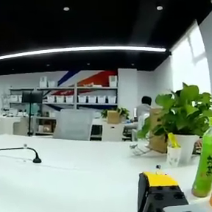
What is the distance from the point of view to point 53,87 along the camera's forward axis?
5.183 meters

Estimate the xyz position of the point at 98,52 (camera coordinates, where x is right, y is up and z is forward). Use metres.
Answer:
(-0.150, 1.604, 4.536)

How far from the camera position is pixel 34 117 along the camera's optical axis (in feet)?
15.181

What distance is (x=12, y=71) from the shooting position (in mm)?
4803

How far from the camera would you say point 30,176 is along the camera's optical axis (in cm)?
42.3

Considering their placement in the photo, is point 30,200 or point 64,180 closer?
point 30,200

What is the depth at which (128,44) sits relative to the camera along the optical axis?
3788 millimetres

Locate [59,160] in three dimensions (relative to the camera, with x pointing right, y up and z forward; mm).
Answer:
(-199, -246, 646)

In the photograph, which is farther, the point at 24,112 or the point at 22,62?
the point at 24,112

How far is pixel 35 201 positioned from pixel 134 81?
17.804 ft

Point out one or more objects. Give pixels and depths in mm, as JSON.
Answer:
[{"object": "potted plant", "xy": [182, 121], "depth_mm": 614}]

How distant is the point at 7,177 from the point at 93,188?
0.271 m

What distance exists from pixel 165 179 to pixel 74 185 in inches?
15.12

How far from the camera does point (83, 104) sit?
17.018 feet

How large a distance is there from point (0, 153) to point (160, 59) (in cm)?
513.9

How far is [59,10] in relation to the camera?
2224mm

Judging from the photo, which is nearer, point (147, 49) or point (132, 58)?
point (147, 49)

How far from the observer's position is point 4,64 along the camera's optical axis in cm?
432.9
